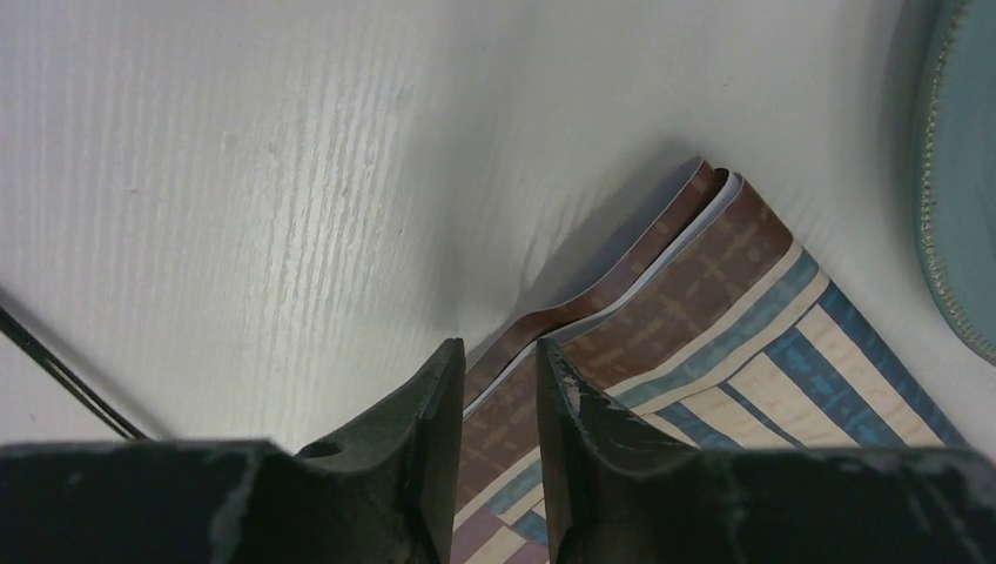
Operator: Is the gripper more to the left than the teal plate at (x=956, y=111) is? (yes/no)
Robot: yes
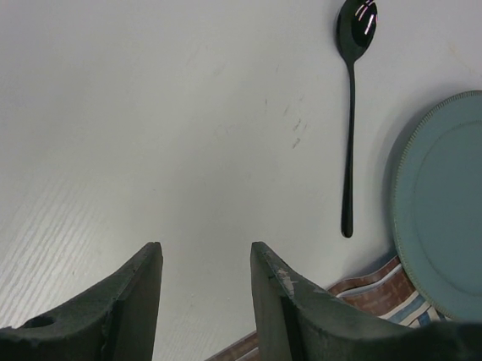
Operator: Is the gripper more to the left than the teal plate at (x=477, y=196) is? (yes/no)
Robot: yes
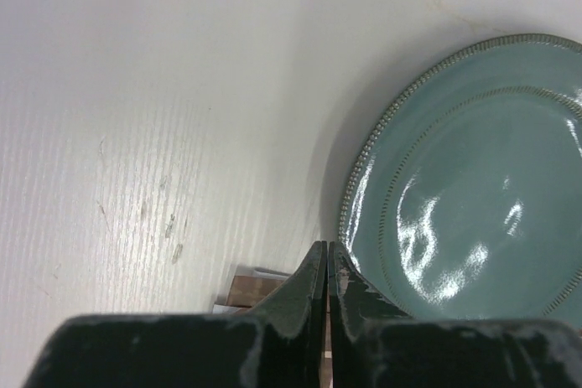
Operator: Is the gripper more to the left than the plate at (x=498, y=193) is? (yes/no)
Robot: yes
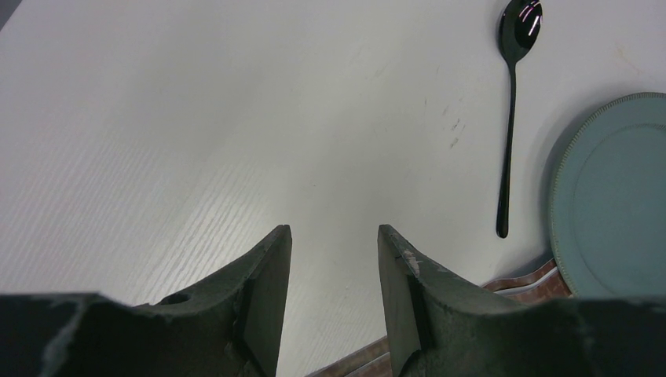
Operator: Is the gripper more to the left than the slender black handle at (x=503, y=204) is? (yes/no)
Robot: yes
